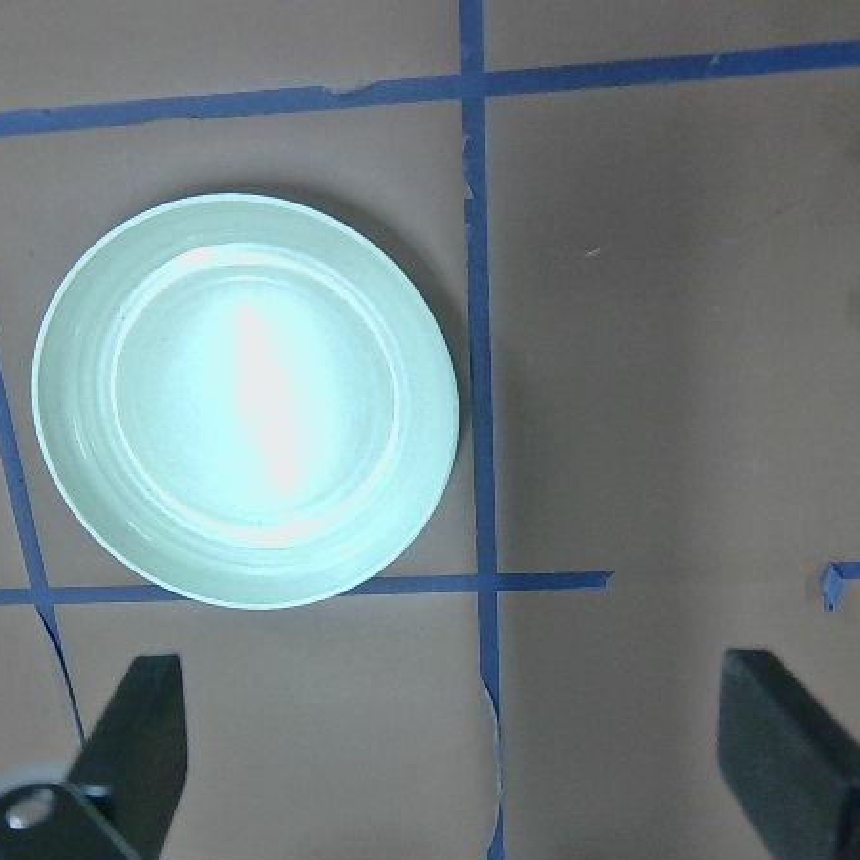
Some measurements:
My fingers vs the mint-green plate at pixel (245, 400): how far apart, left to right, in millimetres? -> Should be 84 mm to the left.
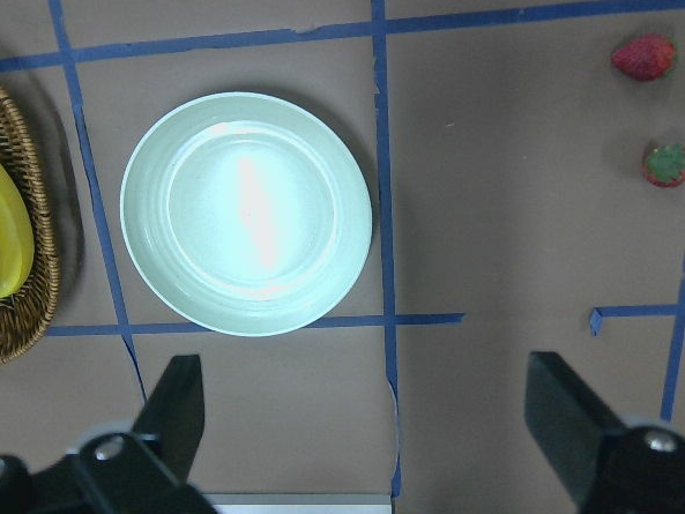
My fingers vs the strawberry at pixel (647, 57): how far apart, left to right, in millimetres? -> Should be 198 mm to the right.
